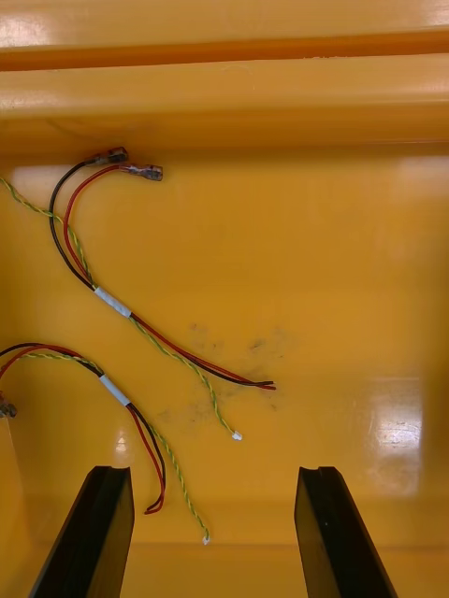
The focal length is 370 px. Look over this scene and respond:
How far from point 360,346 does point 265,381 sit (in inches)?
2.33

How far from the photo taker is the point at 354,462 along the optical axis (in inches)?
9.25

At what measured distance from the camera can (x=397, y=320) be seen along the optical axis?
0.684 ft

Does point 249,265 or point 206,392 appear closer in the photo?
point 249,265

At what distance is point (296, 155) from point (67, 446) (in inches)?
8.84

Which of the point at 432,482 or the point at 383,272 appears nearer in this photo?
the point at 383,272

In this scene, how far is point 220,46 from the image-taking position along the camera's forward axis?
0.395ft

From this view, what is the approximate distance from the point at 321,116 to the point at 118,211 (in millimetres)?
112

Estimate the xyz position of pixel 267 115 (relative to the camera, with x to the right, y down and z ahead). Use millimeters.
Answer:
(18, -66, 131)

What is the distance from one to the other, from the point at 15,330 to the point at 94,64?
15.6 cm

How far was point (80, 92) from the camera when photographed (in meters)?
0.12

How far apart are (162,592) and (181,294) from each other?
0.640 feet

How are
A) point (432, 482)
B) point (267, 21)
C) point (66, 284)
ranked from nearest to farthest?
1. point (267, 21)
2. point (66, 284)
3. point (432, 482)

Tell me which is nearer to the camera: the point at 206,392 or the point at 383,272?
the point at 383,272

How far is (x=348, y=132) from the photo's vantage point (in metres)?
0.16

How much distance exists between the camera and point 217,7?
0.12 m

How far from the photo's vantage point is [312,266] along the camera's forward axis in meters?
0.20

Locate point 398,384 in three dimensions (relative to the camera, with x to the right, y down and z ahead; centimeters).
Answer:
(10.8, 5.1, 21.9)

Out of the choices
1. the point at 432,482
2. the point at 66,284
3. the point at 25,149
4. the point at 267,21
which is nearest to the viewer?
the point at 267,21

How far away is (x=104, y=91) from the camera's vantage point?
0.12 meters

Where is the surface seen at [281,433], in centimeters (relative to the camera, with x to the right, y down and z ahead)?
(4.0, 8.4, 23.1)

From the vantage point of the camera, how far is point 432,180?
0.19 meters

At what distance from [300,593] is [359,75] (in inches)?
11.27
